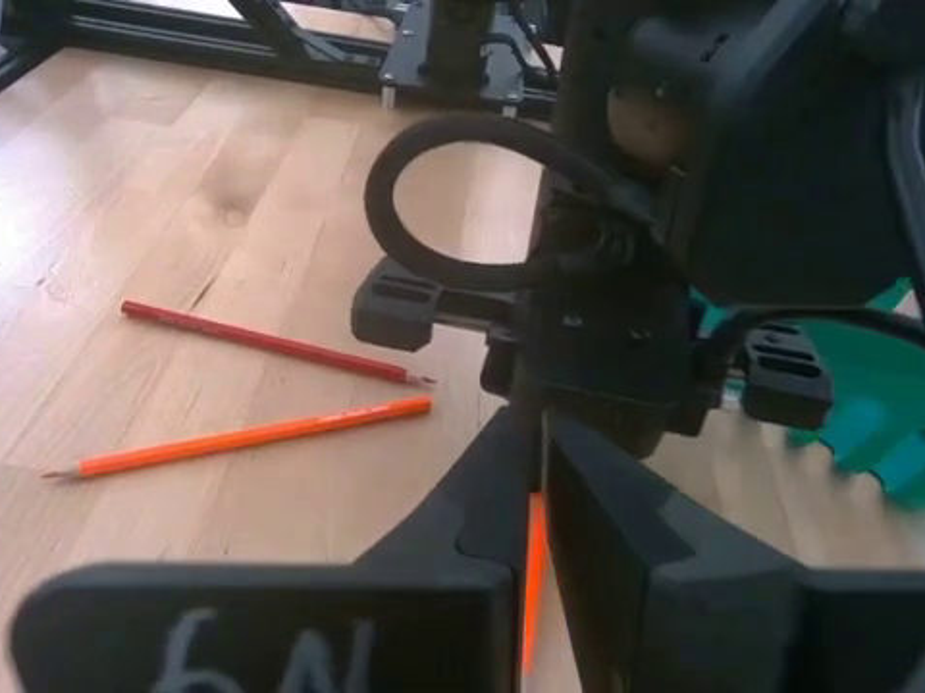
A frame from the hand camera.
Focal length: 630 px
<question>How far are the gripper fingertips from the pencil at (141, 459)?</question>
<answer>Approximately 23.1 cm</answer>
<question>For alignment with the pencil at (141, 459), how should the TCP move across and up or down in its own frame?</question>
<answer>Left: 15.5 cm; down: 8.9 cm</answer>
